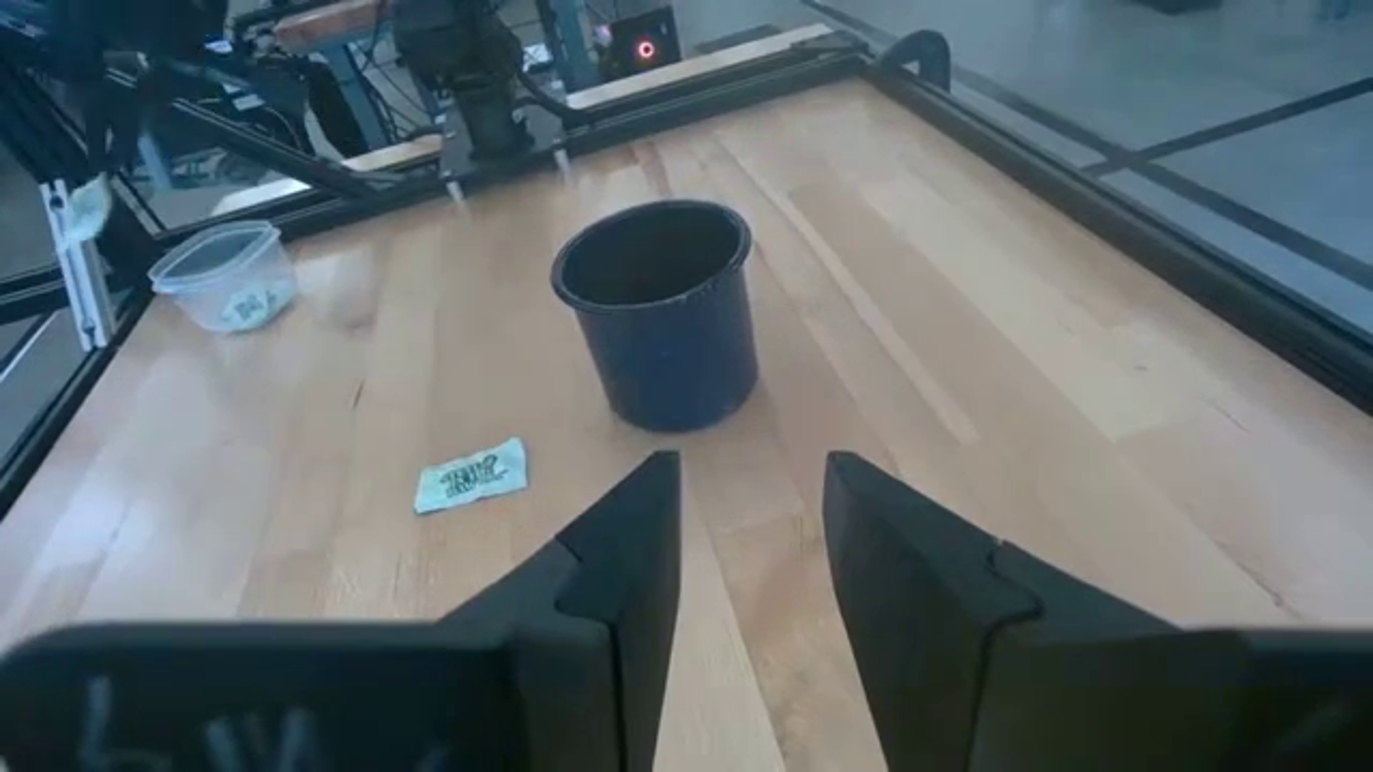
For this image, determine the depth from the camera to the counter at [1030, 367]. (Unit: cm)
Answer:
36.0cm.
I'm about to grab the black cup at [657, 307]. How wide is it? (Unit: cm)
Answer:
8.5cm.
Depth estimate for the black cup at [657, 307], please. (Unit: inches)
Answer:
12.3in.
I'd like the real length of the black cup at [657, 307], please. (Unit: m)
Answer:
0.126m.
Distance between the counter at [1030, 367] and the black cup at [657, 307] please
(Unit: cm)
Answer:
20.0cm.
